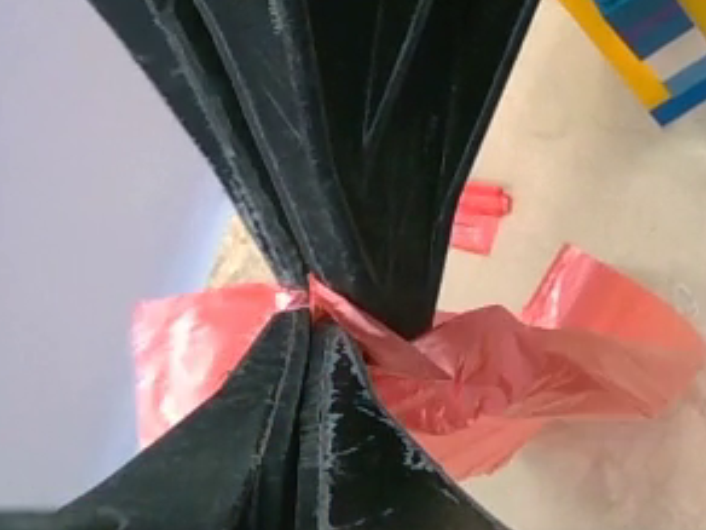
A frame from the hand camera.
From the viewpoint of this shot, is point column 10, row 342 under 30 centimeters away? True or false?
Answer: False.
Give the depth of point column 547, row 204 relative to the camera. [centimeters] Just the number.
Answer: 57.9
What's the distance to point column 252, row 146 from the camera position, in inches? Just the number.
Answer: 5.5
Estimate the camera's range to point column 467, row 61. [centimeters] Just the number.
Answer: 15.5
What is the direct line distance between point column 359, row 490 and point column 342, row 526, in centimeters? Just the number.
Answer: 0.9
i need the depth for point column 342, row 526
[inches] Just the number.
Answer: 3.0
